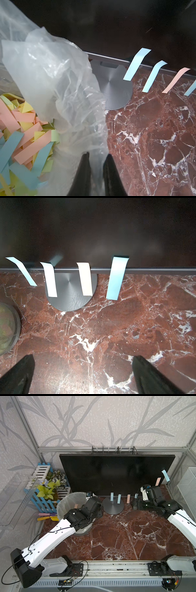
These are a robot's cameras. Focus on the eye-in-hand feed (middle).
> Should the end effector go left or right so it's aligned with the wide blue strip at column 116, row 277?
right
> how much further does the gripper need to advance to be level with the wide blue strip at column 116, row 277
I need it in centimeters. Number only.
9.9
